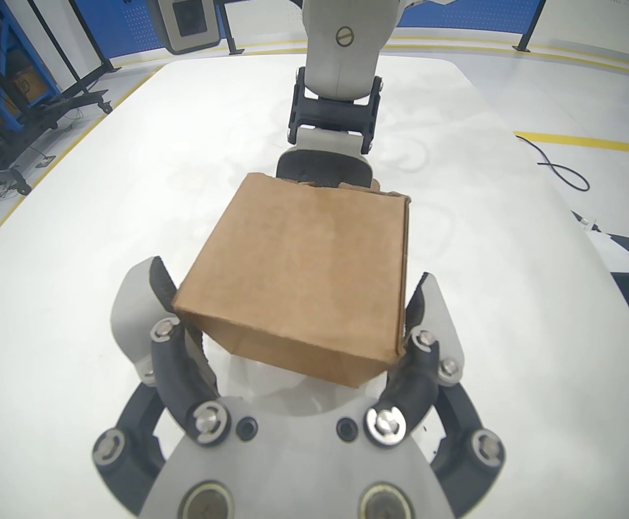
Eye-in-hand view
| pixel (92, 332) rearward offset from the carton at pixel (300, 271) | 7 cm. |
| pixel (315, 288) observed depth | 9 cm. |
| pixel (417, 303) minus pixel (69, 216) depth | -13 cm. |
